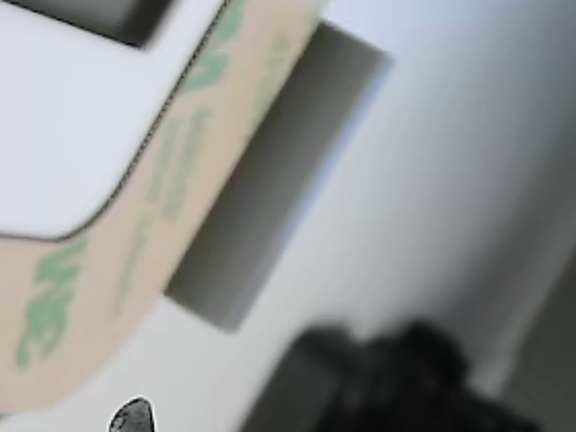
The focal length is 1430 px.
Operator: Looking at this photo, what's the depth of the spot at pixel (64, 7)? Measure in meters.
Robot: ~0.178 meters
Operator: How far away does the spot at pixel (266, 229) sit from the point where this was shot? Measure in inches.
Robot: ~9.5 inches
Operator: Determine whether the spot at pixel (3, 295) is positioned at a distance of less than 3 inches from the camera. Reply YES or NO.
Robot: NO
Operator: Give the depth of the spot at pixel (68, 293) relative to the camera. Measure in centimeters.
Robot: ~21.6 centimeters
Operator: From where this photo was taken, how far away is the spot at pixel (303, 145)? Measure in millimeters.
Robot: ~242 millimeters
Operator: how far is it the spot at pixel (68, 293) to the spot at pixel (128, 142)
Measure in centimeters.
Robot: ~2.6 centimeters
